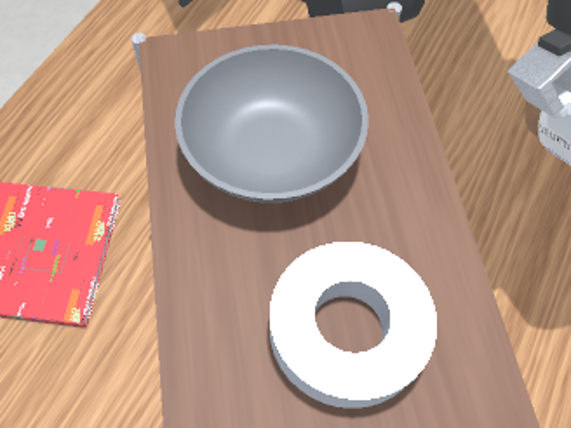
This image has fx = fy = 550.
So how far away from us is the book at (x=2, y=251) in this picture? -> 0.57 meters
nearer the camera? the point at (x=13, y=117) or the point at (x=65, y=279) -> the point at (x=65, y=279)
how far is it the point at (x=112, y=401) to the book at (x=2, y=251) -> 0.21 meters
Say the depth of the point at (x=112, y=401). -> 0.51 meters
